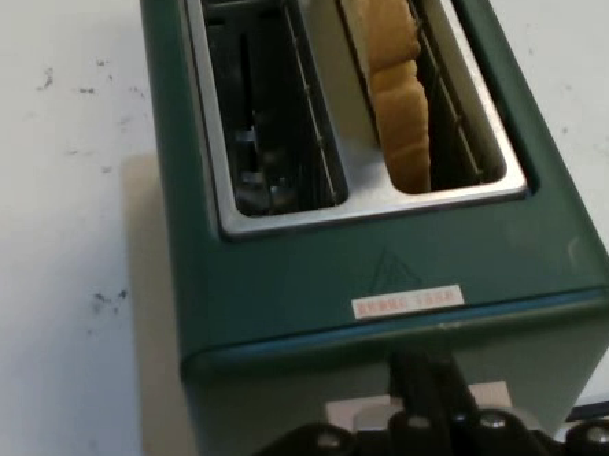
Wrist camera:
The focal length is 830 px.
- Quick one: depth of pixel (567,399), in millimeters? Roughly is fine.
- 278 millimetres
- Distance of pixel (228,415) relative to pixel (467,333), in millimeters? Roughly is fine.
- 72 millimetres
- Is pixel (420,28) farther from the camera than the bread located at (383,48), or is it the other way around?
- pixel (420,28)
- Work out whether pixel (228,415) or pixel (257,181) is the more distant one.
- pixel (257,181)
